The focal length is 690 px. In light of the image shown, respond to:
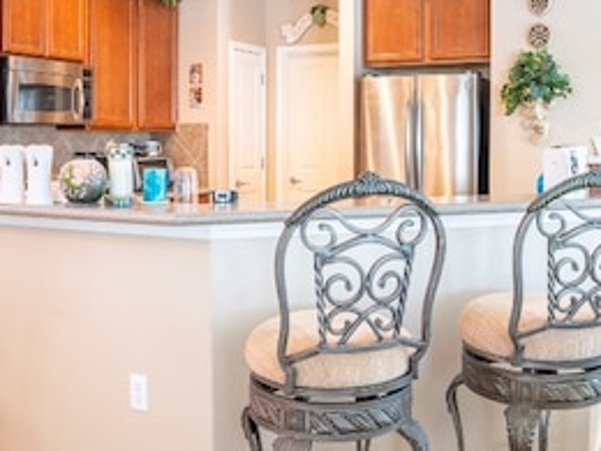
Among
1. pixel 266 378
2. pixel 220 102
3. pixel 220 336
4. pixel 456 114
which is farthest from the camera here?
pixel 220 102

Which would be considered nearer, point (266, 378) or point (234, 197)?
point (266, 378)

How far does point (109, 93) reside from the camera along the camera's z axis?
511 cm

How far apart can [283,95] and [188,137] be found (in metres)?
0.93

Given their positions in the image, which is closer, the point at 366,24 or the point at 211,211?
the point at 211,211

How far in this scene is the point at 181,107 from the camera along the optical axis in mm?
5713

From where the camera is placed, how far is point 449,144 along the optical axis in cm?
464

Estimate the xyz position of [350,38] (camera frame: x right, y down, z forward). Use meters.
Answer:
(0.37, -1.40, 4.99)

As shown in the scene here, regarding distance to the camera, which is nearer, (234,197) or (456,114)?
(234,197)

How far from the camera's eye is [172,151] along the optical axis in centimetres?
579

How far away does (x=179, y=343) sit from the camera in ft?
7.43

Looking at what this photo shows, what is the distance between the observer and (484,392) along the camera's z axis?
211 centimetres

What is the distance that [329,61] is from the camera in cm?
586

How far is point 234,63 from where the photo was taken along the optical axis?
566 cm

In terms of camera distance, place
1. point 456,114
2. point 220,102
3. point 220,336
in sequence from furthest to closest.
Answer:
point 220,102
point 456,114
point 220,336

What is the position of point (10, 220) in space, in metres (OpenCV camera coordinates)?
(-1.04, -0.03, 2.52)

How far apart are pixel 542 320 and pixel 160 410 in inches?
48.8

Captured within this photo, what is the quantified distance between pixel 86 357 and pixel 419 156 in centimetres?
287

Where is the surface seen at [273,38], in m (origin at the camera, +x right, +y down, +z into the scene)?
(-0.23, -1.68, 6.01)

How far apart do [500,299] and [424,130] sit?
2.60m

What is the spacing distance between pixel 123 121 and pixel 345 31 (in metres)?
1.82

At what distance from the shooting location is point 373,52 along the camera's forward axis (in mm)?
5003

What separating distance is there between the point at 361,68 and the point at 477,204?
2923mm
